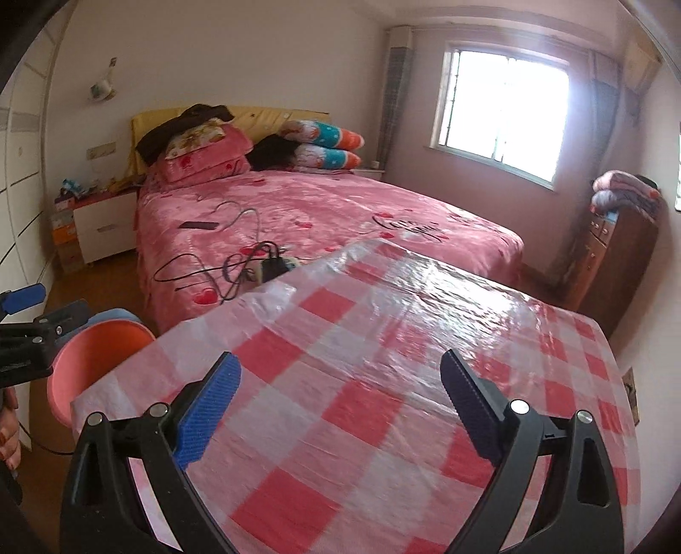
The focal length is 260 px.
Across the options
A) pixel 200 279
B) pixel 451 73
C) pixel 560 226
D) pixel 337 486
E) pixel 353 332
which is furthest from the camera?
pixel 451 73

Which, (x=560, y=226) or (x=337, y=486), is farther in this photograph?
(x=560, y=226)

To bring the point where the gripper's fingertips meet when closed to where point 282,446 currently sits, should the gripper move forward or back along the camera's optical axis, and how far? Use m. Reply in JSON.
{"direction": "forward", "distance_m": 0.037}

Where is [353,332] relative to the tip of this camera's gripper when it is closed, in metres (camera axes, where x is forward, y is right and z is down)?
(0.165, 0.010, 0.020)

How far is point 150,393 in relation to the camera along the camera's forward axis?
0.165 m

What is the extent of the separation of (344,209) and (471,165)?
1.954 m

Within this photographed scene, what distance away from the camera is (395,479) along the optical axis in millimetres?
151

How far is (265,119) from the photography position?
6.336 feet

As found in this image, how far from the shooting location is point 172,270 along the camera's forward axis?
1.719 ft

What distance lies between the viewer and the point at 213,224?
0.800 m

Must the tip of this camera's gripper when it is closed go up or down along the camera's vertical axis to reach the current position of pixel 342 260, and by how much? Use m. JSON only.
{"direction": "up", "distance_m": 0.075}

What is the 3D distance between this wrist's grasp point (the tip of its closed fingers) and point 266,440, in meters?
0.110

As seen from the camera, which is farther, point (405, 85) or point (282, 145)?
point (405, 85)

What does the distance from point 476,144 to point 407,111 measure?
0.900 metres

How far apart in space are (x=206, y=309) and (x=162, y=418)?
40.2 centimetres

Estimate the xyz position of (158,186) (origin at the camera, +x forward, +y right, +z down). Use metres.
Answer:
(1.245, -1.142, -0.597)

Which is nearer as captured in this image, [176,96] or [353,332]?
[353,332]

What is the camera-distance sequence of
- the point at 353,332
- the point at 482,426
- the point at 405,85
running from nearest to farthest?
the point at 482,426, the point at 353,332, the point at 405,85

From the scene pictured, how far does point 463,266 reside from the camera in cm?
74.4

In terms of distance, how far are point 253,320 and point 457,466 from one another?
250mm

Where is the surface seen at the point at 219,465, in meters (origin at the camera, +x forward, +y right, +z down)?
(0.140, -0.090, 0.132)

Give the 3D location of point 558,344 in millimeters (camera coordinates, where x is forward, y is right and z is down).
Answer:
(305, 341, 97)

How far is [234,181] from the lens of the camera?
1.446 metres

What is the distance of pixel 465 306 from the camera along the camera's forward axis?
1.217 feet

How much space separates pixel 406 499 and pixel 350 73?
3286 mm

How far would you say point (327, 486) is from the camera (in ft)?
0.470

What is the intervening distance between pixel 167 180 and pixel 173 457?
1670mm
